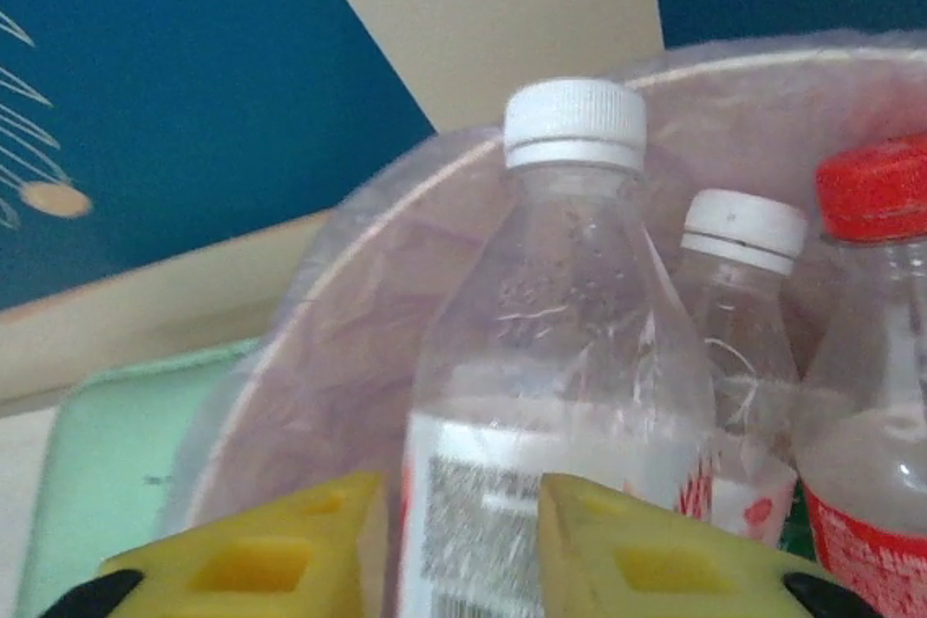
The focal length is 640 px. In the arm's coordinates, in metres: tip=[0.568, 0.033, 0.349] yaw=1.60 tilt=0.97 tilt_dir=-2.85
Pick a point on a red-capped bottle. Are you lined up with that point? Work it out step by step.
Red-capped bottle: pixel (898, 309)
Where the gripper would land if lowered vertically: (516, 520)
Gap right in the image ≈ 0.082 m
Gap up in the image ≈ 0.049 m
Image right, in the arm's axes = (cos(yaw), sin(yaw)) = (cos(1.60), sin(1.60)) = (-0.029, 1.000)
Image up, in the arm's axes = (-sin(yaw), cos(yaw)) = (-1.000, -0.029)
Move = gap right × image right + gap up × image up = 0.082 × (-0.029, 1.000) + 0.049 × (-1.000, -0.029) = (-0.051, 0.081) m
New position = tip + move = (0.568, 0.033) + (-0.051, 0.081) = (0.517, 0.114) m
Distance to move = √((-0.051)² + 0.081²) = 0.096 m
Lined up (within 0.02 m)? 0.096 ≥ 0.02, so no
